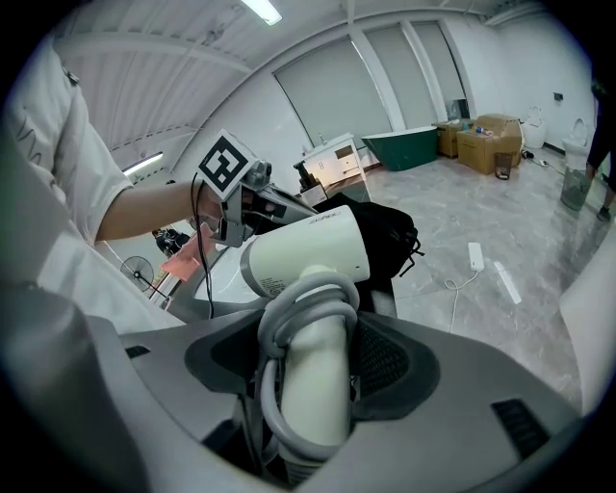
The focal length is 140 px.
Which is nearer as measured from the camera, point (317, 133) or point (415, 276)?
point (415, 276)

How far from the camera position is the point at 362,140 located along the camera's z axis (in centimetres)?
206.4

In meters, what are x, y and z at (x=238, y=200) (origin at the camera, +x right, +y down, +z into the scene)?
(-0.086, -0.048, 0.165)

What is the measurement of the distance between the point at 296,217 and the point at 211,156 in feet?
0.442

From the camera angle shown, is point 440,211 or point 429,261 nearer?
point 429,261

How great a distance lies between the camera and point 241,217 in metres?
0.183

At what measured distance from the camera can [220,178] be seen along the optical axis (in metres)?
0.151

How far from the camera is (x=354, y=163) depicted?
220.9cm

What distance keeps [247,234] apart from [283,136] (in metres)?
3.150

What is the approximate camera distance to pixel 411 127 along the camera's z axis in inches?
77.52

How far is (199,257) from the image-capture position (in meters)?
1.230

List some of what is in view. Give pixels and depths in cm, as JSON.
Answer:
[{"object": "white hair dryer", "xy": [309, 251], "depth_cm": 10.6}]

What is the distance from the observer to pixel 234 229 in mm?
195

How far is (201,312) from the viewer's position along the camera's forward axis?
0.327 m

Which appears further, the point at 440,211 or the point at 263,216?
the point at 440,211

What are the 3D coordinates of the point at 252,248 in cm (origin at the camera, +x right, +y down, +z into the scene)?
(-4.8, 0.7, 11.9)

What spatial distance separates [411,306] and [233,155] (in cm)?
102.6

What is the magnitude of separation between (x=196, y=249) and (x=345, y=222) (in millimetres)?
1556
